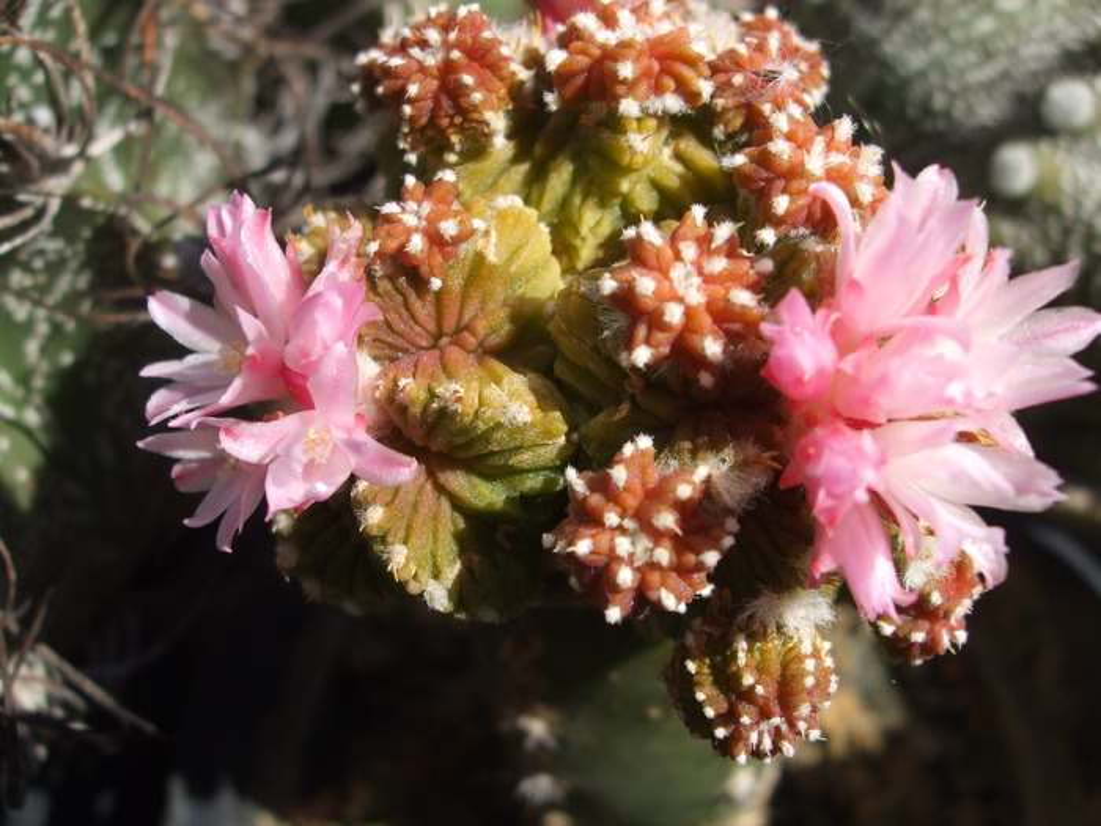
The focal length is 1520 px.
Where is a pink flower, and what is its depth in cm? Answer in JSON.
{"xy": [230, 321], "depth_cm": 10.8}
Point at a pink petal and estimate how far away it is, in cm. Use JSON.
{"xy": [980, 477], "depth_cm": 9.1}
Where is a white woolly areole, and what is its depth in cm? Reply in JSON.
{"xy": [791, 612], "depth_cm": 10.3}
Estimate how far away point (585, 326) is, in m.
0.10
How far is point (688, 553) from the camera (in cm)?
9.7
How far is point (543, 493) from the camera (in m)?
0.11
